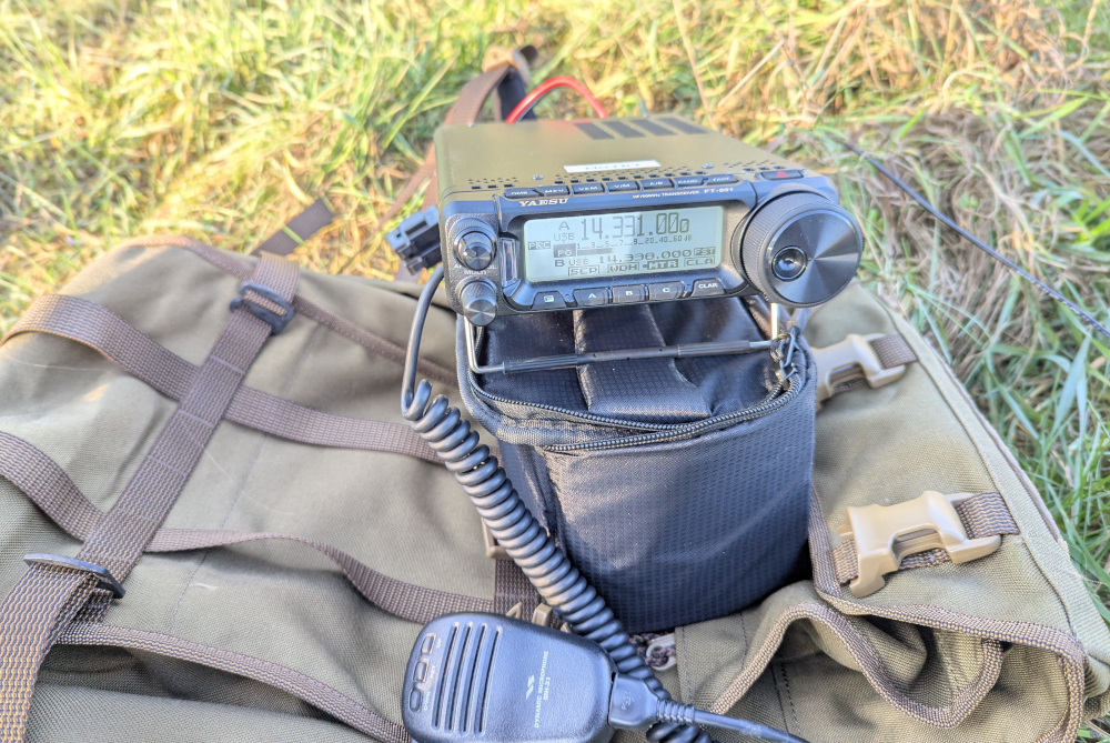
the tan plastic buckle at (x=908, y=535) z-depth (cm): 36.8
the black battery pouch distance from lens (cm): 34.7
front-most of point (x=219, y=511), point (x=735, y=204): point (x=735, y=204)
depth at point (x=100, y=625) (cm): 35.5
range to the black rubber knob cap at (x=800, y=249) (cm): 34.1
